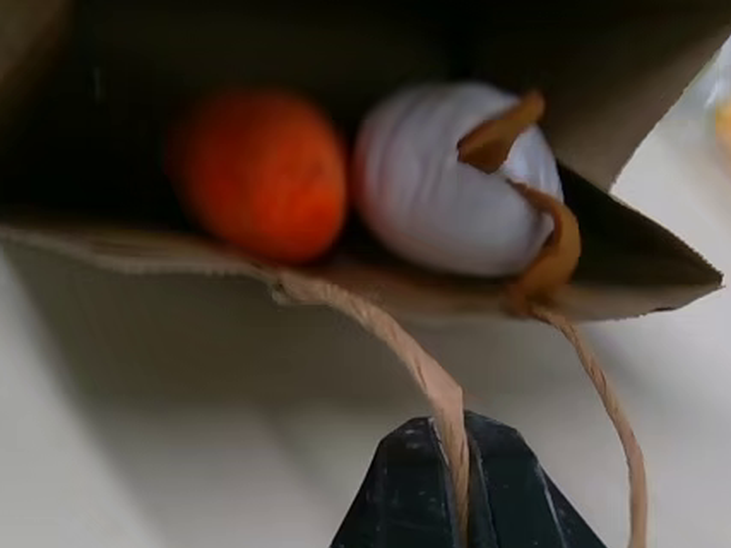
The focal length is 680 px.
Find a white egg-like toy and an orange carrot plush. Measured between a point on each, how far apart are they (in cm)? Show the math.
White egg-like toy: at (445, 216), depth ~ 16.8 cm
Orange carrot plush: at (255, 160), depth ~ 16.4 cm
Difference across the image ~ 4.8 cm
Depth difference = 16.8 - 16.4 = 0.4 cm
Straight-line distance = sqrt(difference across the image**2 + depth difference**2) = sqrt(4.8**2 + 0.4**2) = 4.8 cm
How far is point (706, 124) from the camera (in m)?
0.390
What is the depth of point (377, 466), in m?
0.077
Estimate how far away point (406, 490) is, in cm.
7.2
